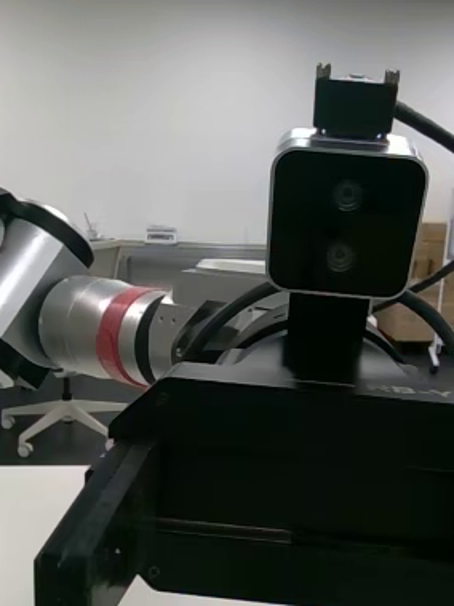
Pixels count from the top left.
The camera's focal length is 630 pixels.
Prompt: What's the front-to-back distance from the point at (195, 566) to the point at (197, 184), relative to the camera?
A) 458.1 cm
B) 176.7 cm
C) 284.5 cm
D) 737.5 cm
Response: A

Prompt: Could you tell me how far apart the point at (381, 135) and the point at (282, 320) really are?
A) 9.1 cm
B) 4.7 cm
Response: A

Prompt: Find the real distance, not the image one, between the point at (72, 386) and the point at (75, 451).
A) 37.1 cm
B) 55.2 cm
C) 82.4 cm
D) 24.9 cm
Response: C

Prompt: Could you estimate how far the point at (72, 386) is from the camera?
A) 129.6 cm
B) 183.4 cm
C) 259.5 cm
D) 367.3 cm
Response: D

Prompt: Is the point at (282, 320) less than 10 cm out from the lens?
A) No
B) Yes
Response: A

